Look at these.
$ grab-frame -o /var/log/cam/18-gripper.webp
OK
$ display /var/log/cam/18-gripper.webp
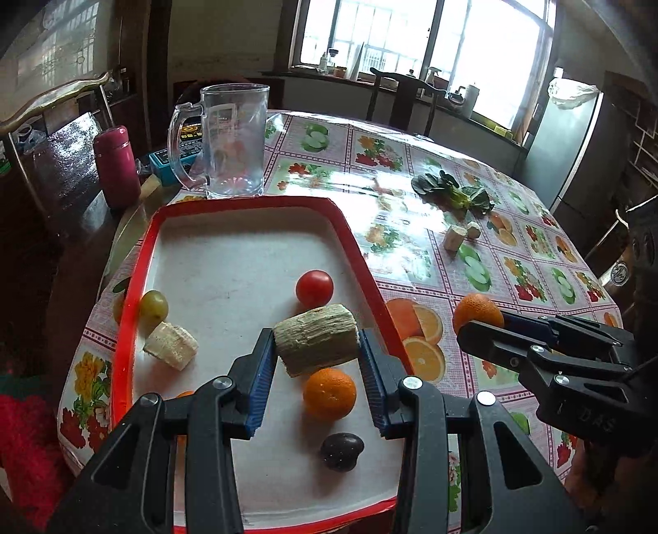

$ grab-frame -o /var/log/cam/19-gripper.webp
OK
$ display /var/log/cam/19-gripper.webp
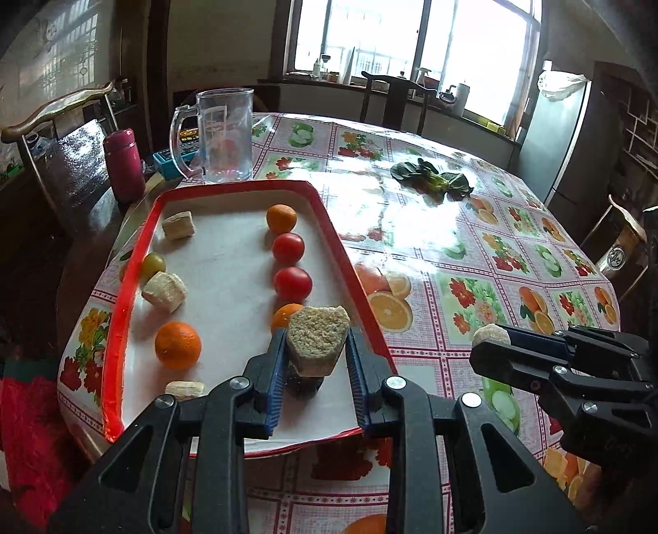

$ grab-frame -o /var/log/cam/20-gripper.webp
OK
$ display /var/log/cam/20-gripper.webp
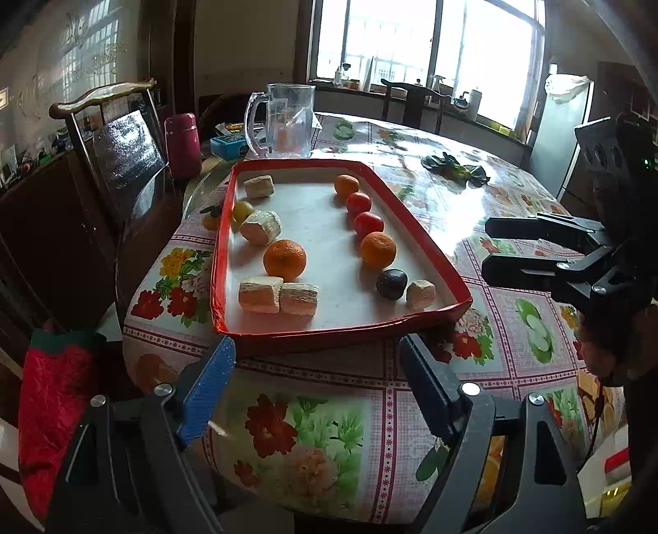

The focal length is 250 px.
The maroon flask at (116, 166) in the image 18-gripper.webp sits 28.0 cm from the camera.
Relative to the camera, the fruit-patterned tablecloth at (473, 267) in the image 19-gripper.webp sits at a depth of 29.7 cm.
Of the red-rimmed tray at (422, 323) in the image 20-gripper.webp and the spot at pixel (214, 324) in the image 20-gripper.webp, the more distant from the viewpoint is the red-rimmed tray at (422, 323) in the image 20-gripper.webp.
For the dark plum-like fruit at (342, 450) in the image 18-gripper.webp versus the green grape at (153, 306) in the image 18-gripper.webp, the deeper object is the green grape.
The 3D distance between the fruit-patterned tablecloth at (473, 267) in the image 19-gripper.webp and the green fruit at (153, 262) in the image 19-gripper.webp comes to 38.1 cm.
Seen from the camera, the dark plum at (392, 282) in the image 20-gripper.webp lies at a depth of 20.4 cm.
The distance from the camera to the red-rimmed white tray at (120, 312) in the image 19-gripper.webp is 16.2 cm.
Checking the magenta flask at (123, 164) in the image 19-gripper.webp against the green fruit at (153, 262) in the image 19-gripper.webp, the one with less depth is the green fruit.
